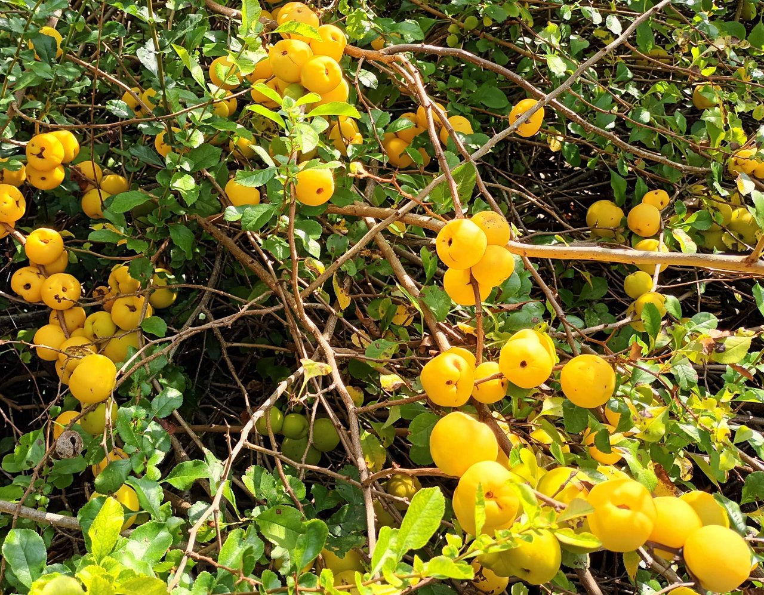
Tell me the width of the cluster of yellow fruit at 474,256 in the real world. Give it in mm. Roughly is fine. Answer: 58
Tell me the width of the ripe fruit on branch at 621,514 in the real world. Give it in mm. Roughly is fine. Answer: 39
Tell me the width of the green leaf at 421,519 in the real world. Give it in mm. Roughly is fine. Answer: 20
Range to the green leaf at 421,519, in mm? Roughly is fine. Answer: 500
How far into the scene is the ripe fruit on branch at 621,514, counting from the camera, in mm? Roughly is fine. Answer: 502
